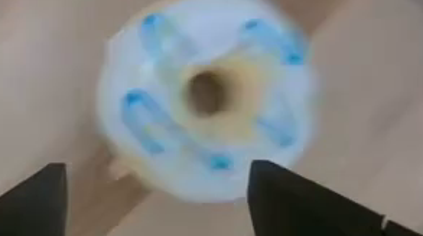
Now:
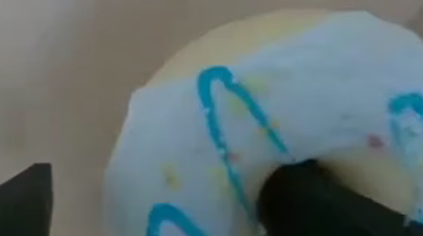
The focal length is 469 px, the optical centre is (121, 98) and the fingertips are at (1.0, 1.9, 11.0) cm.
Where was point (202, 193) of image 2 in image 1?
[154, 82]
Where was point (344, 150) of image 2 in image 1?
[226, 52]
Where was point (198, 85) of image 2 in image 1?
[144, 23]
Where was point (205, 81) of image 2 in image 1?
[148, 20]
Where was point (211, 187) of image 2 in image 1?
[158, 78]
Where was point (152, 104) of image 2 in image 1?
[120, 37]
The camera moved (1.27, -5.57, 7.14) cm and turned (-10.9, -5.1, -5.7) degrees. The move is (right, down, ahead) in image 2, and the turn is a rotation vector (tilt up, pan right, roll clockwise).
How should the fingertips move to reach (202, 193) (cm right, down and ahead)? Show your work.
Match in image 1: (154, 82)
Lens distortion: small
Without the rotation = (154, 82) rotated by (10.9, 5.1, 5.7) degrees = (204, -4)
Shift in y = -4 - 193 = -197 px
Pixels from centre = -4 - 98 = -102 px
Depth = (focal length * move down - pixels from centre * move ahead) / shift = (469 * (-5.57) - (-102) * 7.14) / (-197) = (-2612.33 - (-728.28)) / (-197) = -1884.05 / (-197) = 9.6 cm
Right of the camera = (x - centre x) * depth / focal length = (202 - 121) * 9.6 / 469 = 1.7 cm
Down from the camera = (y - centre y) * depth / focal length = (193 - 98) * 9.6 / 469 = 1.9 cm
Offset = (right, down, depth) - fingertips = (1.7, 1.9, 9.6) - (1.0, 1.9, 11.0) = (0.7, 0.0, -1.4) cm
Between the fingers? yes
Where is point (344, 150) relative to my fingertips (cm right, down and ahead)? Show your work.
Match in image 1: (226, 52)
Lens distortion: small
Without the rotation = (226, 52) rotated by (10.9, 5.1, 5.7) degrees = (285, -30)
Shift in y = -30 - 150 = -180 px
Pixels from centre = -30 - 98 = -128 px
Depth = (focal length * move down - pixels from centre * move ahead) / shift = (469 * (-5.57) - (-128) * 7.14) / (-180) = (-2612.33 - (-913.92)) / (-180) = -1698.41 / (-180) = 9.4 cm
Right of the camera = (x - centre x) * depth / focal length = (344 - 121) * 9.4 / 469 = 4.5 cm
Down from the camera = (y - centre y) * depth / focal length = (150 - 98) * 9.4 / 469 = 1.0 cm
Offset = (right, down, depth) - fingertips = (4.5, 1.0, 9.4) - (1.0, 1.9, 11.0) = (3.5, -0.9, -1.6) cm
Between the fingers? maybe
